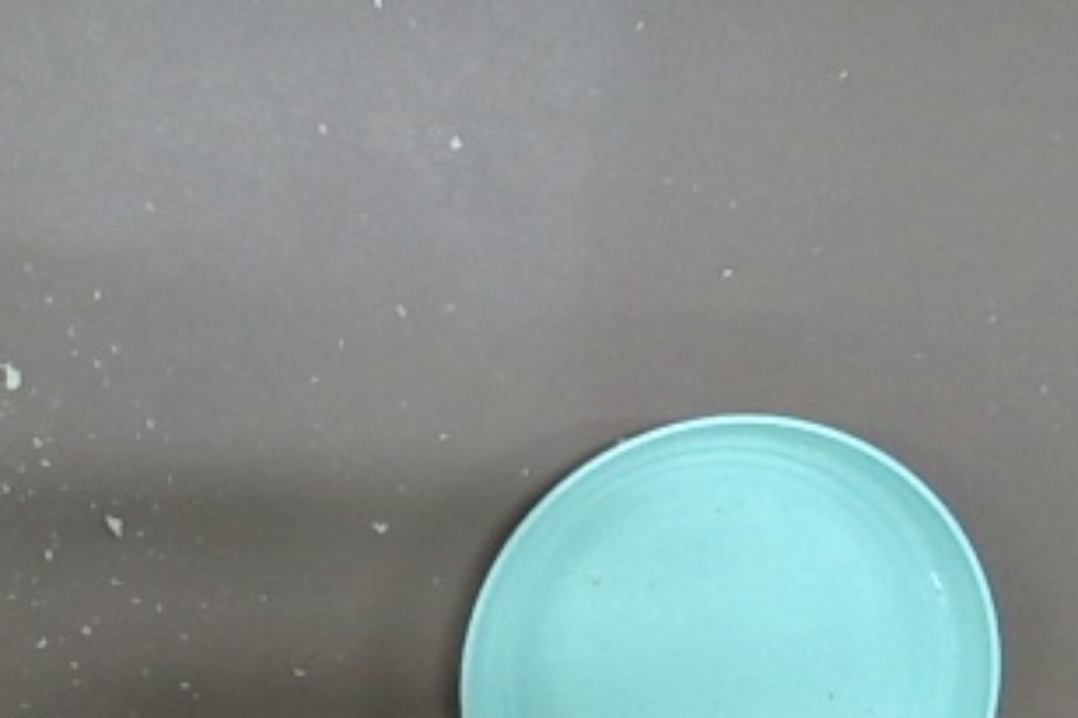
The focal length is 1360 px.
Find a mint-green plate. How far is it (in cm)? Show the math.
Position in the image: (733, 653)
Edges: (463, 679), (999, 679)
Apparent size = 999 - 463 = 536 px
Physical size ~ 20.0 cm
Distance = focal length * physical size / apparent size = 1360 * 20.0 / 536 = 50.7 cm
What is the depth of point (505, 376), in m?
0.50
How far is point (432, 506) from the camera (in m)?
0.51
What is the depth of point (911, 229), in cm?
49.5
